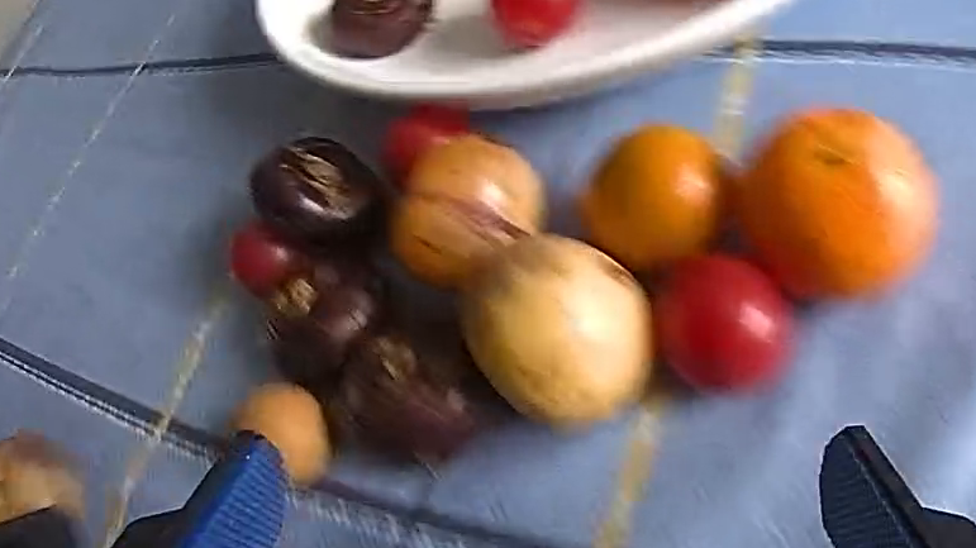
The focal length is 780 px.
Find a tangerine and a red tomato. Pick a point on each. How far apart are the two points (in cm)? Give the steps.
Tangerine: pixel (836, 198), depth: about 16.2 cm
Red tomato: pixel (723, 318), depth: about 16.7 cm
Offset in the image plane: about 3.6 cm
Depth offset = 16.7 - 16.2 = 0.5 cm
Total distance = sqrt(offset in the image plane^2 + depth offset^2) = sqrt(3.6^2 + 0.5^2) = 3.6 cm
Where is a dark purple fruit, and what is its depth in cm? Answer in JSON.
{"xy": [377, 15], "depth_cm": 26.6}
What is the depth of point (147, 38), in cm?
38.7
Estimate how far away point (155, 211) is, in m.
0.296
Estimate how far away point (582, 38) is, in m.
0.254
